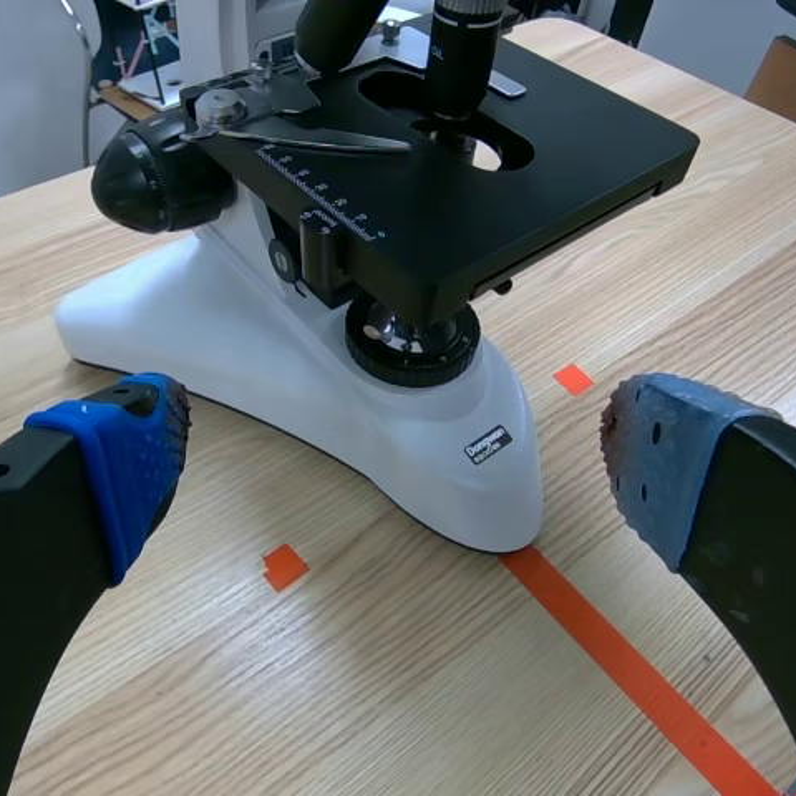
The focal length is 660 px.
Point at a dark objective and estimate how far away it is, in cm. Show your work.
Position in the image: (465, 50)
Endpoints: (428, 52), (494, 63)
Span in the image = sqrt((494 - 428)**2 + (63 - 52)**2) = 67 px
Actual span ~ 2.3 cm
Depth = focal length * actual span / span in the image = 660 * 2.3 / 67 = 22.7 cm
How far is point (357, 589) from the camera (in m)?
0.318
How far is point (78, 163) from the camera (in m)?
1.464
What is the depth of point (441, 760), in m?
0.273
